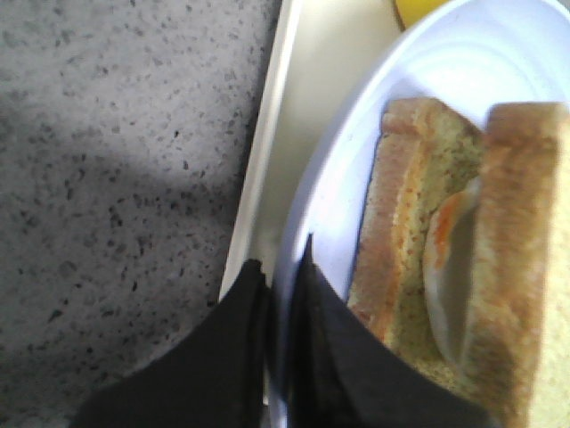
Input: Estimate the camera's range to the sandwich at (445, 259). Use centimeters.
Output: It's about 14.8 centimeters away.
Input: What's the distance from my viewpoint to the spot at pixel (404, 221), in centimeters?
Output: Looks like 15.1 centimeters.
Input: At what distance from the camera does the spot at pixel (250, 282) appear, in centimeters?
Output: Depth: 10.7 centimeters.
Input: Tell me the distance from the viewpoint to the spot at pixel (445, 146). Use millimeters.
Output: It's 156 millimeters away.
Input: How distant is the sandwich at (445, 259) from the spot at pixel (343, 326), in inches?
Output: Estimated: 3.0 inches.
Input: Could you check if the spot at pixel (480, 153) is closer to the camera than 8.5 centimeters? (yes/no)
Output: No
